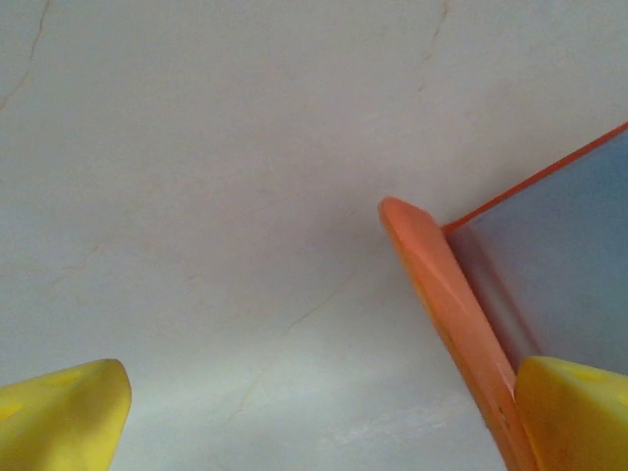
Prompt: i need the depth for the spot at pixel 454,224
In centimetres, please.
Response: 14.7 cm.

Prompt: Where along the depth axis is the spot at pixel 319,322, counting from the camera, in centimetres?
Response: 15.4 cm.

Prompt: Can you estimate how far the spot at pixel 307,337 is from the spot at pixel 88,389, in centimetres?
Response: 8.7 cm.

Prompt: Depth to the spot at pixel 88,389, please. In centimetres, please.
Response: 8.0 cm.

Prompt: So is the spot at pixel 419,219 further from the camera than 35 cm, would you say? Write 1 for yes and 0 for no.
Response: 0

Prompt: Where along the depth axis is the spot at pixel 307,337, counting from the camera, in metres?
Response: 0.154 m.

